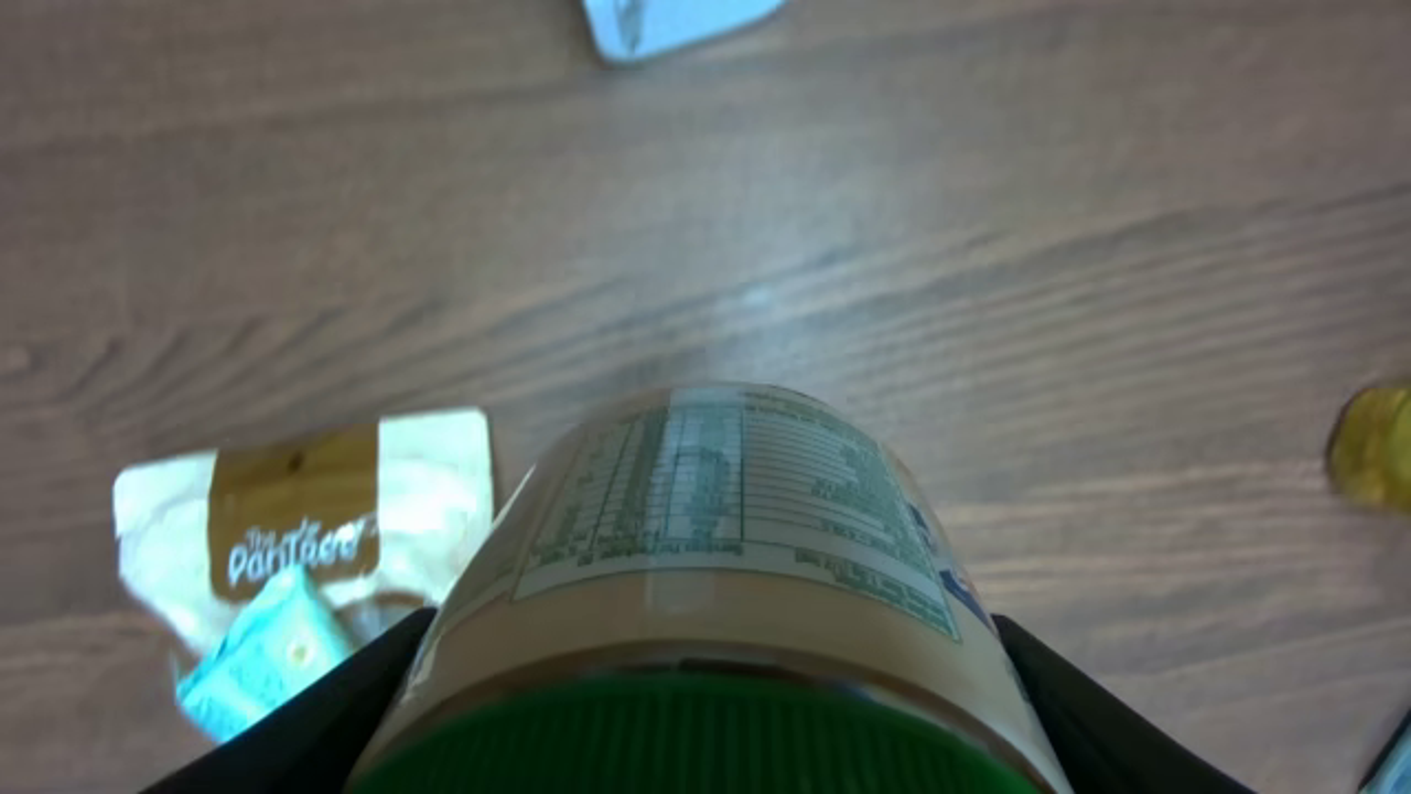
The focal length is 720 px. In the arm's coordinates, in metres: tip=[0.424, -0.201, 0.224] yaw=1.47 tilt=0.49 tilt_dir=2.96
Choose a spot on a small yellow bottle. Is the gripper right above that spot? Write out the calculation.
Small yellow bottle: at (1370, 451)
Going straight down, the gripper lands at: (682, 488)
Error right in the picture ≈ 0.299 m
Error up in the picture ≈ 0.021 m
Picture right, in the arm's axes = (cos(yaw), sin(yaw)) = (cos(1.47), sin(1.47)) = (0.101, 0.995)
Picture up, in the arm's axes = (-sin(yaw), cos(yaw)) = (-0.995, 0.101)
Move = error right × picture right + error up × picture up = 0.299 × (0.101, 0.995) + 0.021 × (-0.995, 0.101) = (0.009, 0.300) m
Goal = tip + move = (0.424, -0.201) + (0.009, 0.300) = (0.433, 0.099) m
Length of the move = √(0.009² + 0.300²) = 0.300 m
Lined up (within 0.02 m)? 0.300 ≥ 0.02, so no
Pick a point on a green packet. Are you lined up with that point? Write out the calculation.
Green packet: at (287, 642)
Going straight down, the gripper lands at: (682, 488)
Error right in the picture ≈ -0.144 m
Error up in the picture ≈ -0.053 m
Picture right, in the arm's axes = (cos(yaw), sin(yaw)) = (cos(1.47), sin(1.47)) = (0.101, 0.995)
Picture up, in the arm's axes = (-sin(yaw), cos(yaw)) = (-0.995, 0.101)
Move = error right × picture right + error up × picture up = -0.144 × (0.101, 0.995) + (-0.053) × (-0.995, 0.101) = (0.038, -0.149) m
Goal = tip + move = (0.424, -0.201) + (0.038, -0.149) = (0.462, -0.350) m
Length of the move = √(0.038² + (-0.149)²) = 0.154 m
Lined up (within 0.02 m)? 0.154 ≥ 0.02, so no
